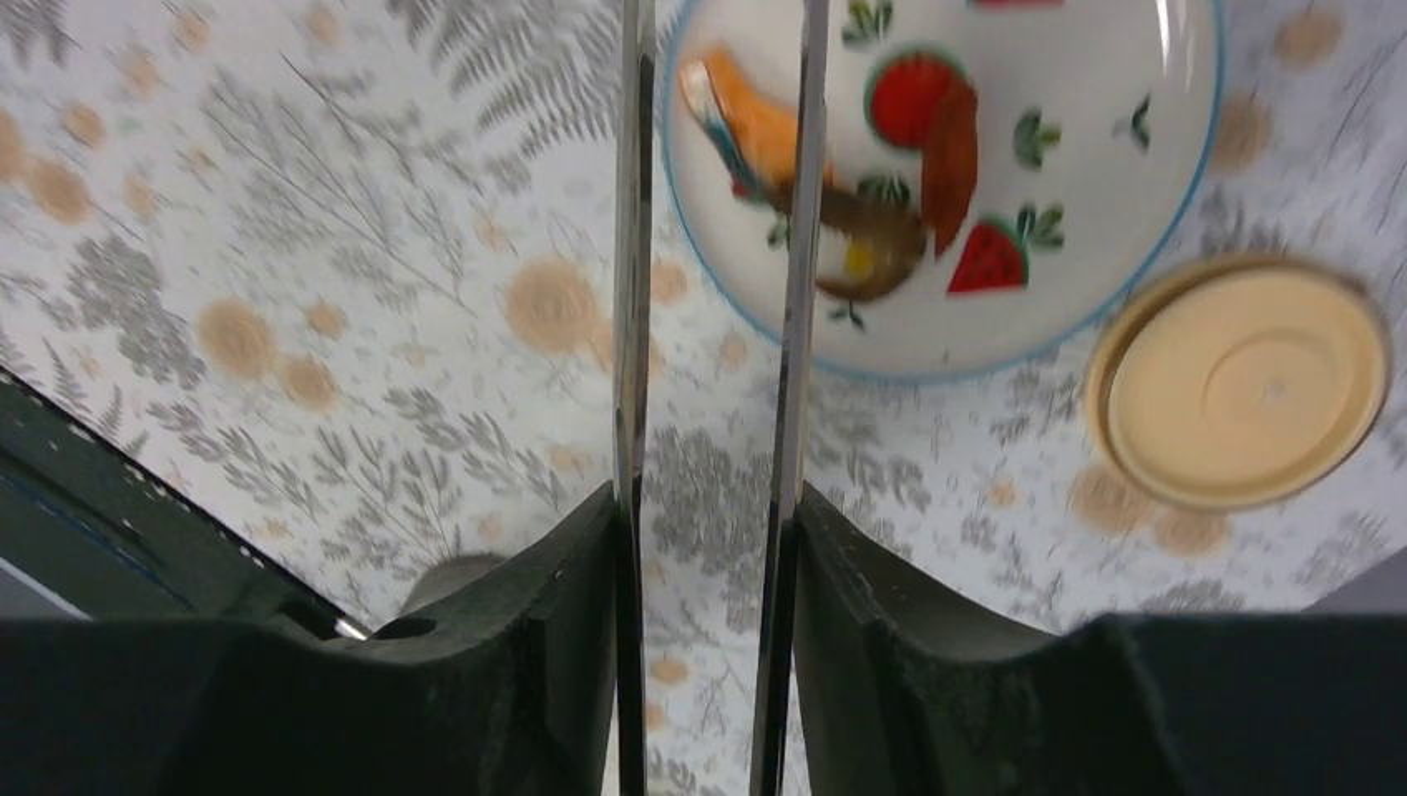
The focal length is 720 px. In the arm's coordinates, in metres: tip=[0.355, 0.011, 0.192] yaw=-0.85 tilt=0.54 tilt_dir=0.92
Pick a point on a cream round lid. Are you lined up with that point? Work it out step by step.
Cream round lid: at (1243, 372)
Going straight down, the gripper lands at: (759, 313)
Offset right in the image ~ 0.204 m
Offset up in the image ~ -0.022 m
Image right, in the arm's axes = (cos(yaw), sin(yaw)) = (cos(-0.85), sin(-0.85)) = (0.660, -0.751)
Image up, in the arm's axes = (-sin(yaw), cos(yaw)) = (0.751, 0.660)
Move = offset right * image right + offset up * image up = 0.204 * (0.660, -0.751) + (-0.022) * (0.751, 0.660) = (0.118, -0.168) m
Target = tip + move = (0.355, 0.011) + (0.118, -0.168) = (0.473, -0.157) m
Distance to move = sqrt(0.118**2 + (-0.168)**2) = 0.205 m
Lined up (within 0.02 m)? 0.205 >= 0.02, so no
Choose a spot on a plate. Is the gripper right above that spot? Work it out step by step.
Plate: at (1092, 73)
Going straight down, the gripper lands at: (759, 313)
Offset right in the image ~ 0.125 m
Offset up in the image ~ 0.094 m
Image right, in the arm's axes = (cos(yaw), sin(yaw)) = (cos(-0.85), sin(-0.85)) = (0.660, -0.751)
Image up, in the arm's axes = (-sin(yaw), cos(yaw)) = (0.751, 0.660)
Move = offset right * image right + offset up * image up = 0.125 * (0.660, -0.751) + 0.094 * (0.751, 0.660) = (0.153, -0.032) m
Target = tip + move = (0.355, 0.011) + (0.153, -0.032) = (0.508, -0.021) m
Distance to move = sqrt(0.153**2 + (-0.032)**2) = 0.156 m
Lined up (within 0.02 m)? 0.156 >= 0.02, so no
